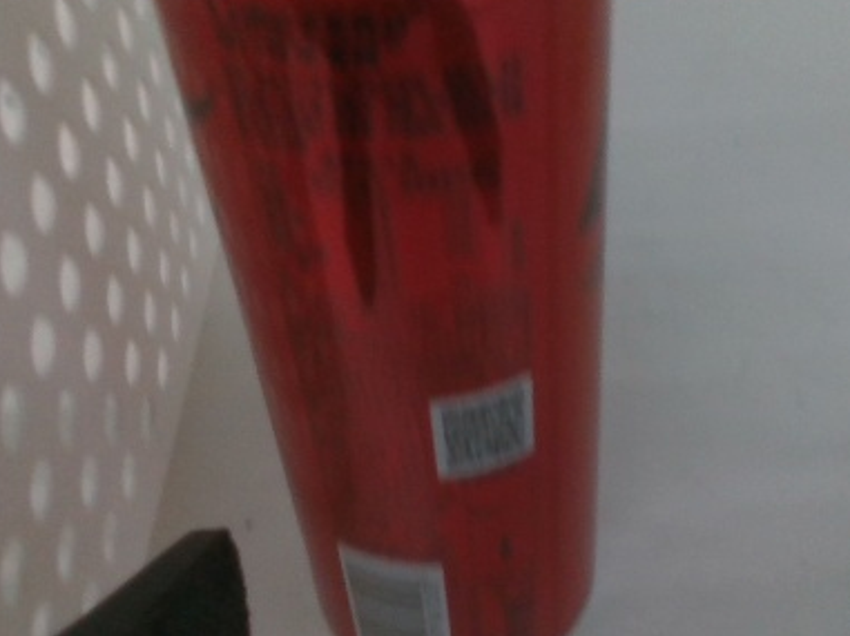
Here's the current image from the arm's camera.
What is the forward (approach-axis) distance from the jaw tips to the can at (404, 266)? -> roughly 2.3 cm
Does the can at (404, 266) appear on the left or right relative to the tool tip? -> left
